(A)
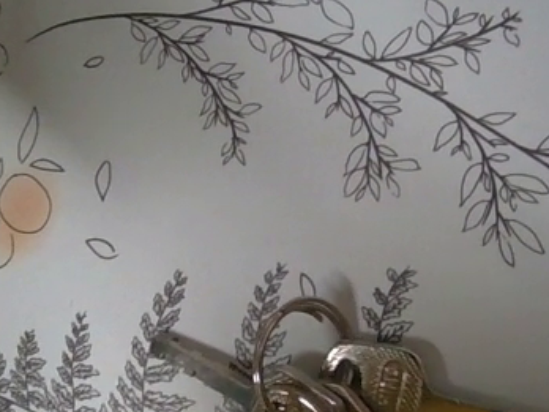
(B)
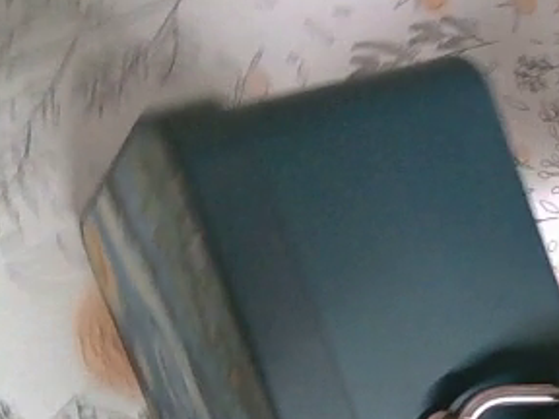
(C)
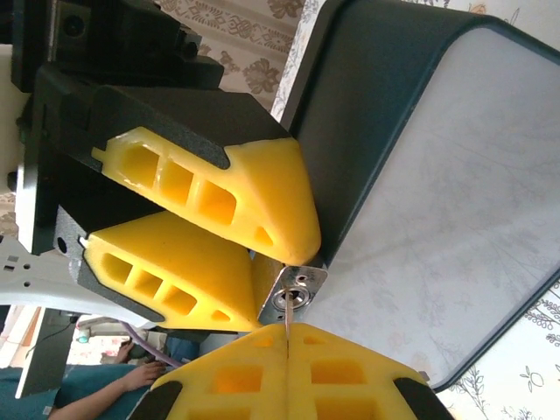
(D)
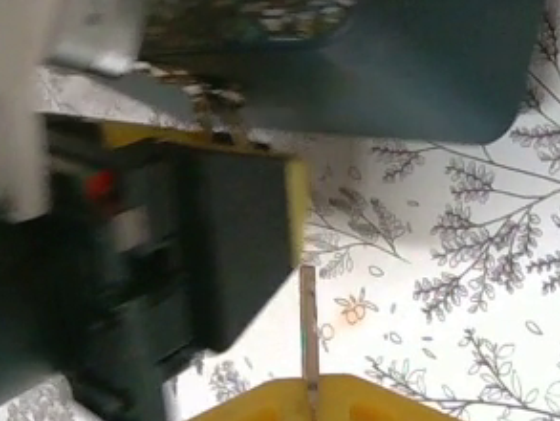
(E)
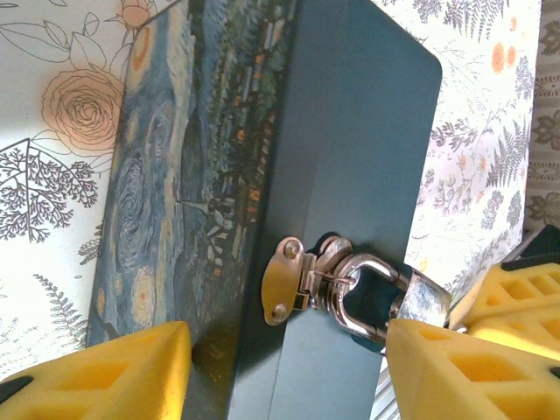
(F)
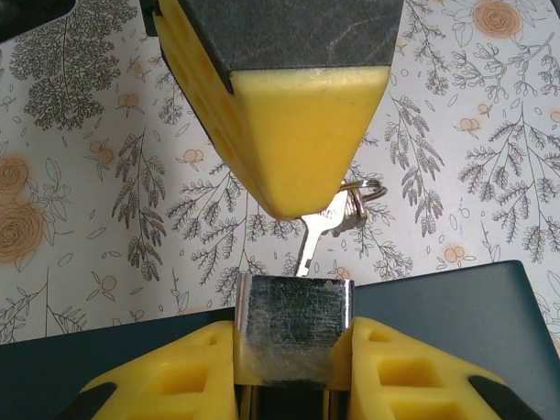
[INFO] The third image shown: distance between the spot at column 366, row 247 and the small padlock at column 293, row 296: 1.2 inches
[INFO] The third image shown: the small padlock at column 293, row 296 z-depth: 4.1 inches
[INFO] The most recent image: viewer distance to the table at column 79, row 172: 9.8 inches
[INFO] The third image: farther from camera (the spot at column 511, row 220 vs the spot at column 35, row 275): The spot at column 35, row 275
